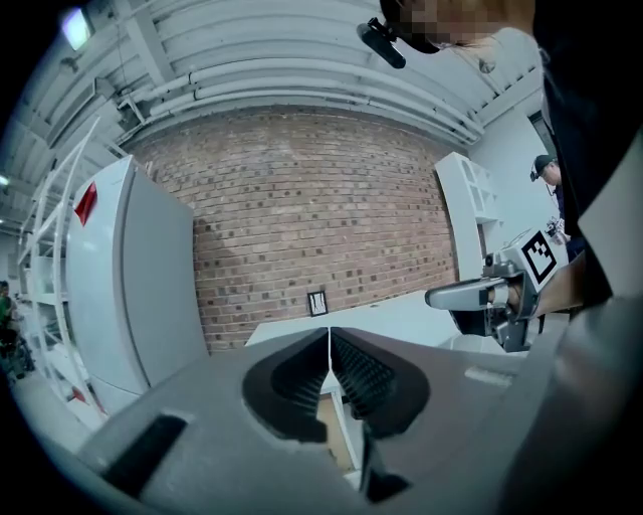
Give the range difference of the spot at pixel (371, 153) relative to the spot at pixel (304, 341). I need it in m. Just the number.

1.055

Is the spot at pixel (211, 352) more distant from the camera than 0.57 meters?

Yes

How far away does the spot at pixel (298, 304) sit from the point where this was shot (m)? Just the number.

0.935

